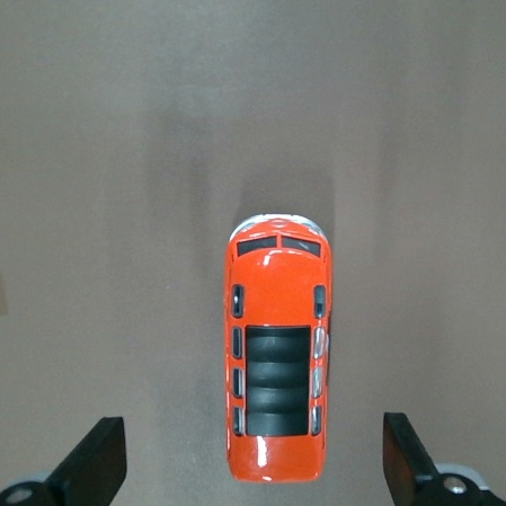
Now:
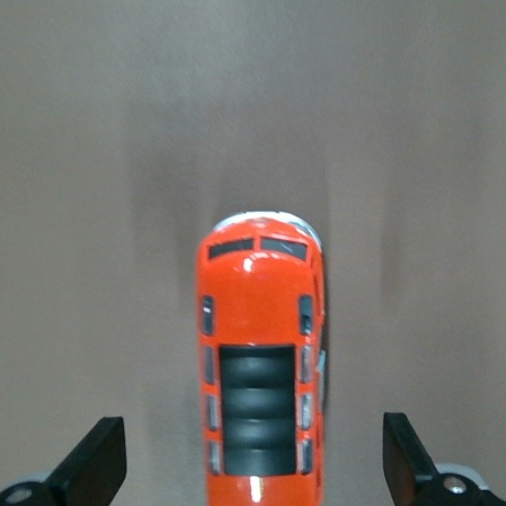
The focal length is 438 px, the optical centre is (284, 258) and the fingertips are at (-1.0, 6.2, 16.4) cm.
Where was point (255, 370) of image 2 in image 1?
[276, 347]
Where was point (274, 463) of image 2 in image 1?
[289, 425]
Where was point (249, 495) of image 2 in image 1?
[267, 452]
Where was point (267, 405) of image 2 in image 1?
[284, 376]
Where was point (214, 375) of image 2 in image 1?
[241, 351]
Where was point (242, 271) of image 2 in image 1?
[267, 264]
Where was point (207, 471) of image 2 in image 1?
[231, 433]
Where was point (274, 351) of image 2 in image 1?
[292, 331]
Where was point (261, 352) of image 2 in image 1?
[281, 332]
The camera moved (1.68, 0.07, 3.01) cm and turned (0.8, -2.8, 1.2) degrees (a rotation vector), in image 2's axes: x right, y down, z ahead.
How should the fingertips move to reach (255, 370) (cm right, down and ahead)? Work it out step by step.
Same point in image 1: (276, 347)
Lens distortion: small
With the camera's turn undone = (276, 347) rotated by (-0.8, 2.8, -1.2) degrees = (299, 353)
Shift in x = 299 - 255 = 44 px
Pixels from centre = 299 - 284 = 15 px
Depth = (focal length * move right - pixels from centre * move ahead) / shift = (438 * 1.68 - 15 * 3.01) / 44 = (735.84 - 45.15) / 44 = 690.69 / 44 = 15.7 cm
Right of the camera = (x - centre x) * depth / focal length = (255 - 284) * 15.7 / 438 = -1.0 cm
Down from the camera = (y - centre y) * depth / focal length = (370 - 258) * 15.7 / 438 = 4.0 cm
Offset = (right, down, depth) - fingertips = (-1.0, 4.0, 15.7) - (-1.0, 6.2, 16.4) = (0.0, -2.2, -0.7) cm
Between the fingers? no
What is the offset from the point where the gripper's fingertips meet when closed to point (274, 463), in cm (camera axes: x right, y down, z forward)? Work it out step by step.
Same point in image 1: (289, 425)
Lens distortion: small
With the camera's turn undone = (289, 425) rotated by (-0.8, 2.8, -1.2) degrees = (314, 432)
Shift in x = 314 - 274 = 40 px
Pixels from centre = 314 - 284 = 30 px
Depth = (focal length * move right - pixels from centre * move ahead) / shift = (438 * 1.68 - 30 * 3.01) / 40 = (735.84 - 90.3) / 40 = 645.54 / 40 = 16.1 cm
Right of the camera = (x - centre x) * depth / focal length = (274 - 284) * 16.1 / 438 = -0.4 cm
Down from the camera = (y - centre y) * depth / focal length = (463 - 258) * 16.1 / 438 = 7.5 cm
Offset = (right, down, depth) - fingertips = (-0.4, 7.5, 16.1) - (-1.0, 6.2, 16.4) = (0.6, 1.3, -0.3) cm
Between the fingers? maybe
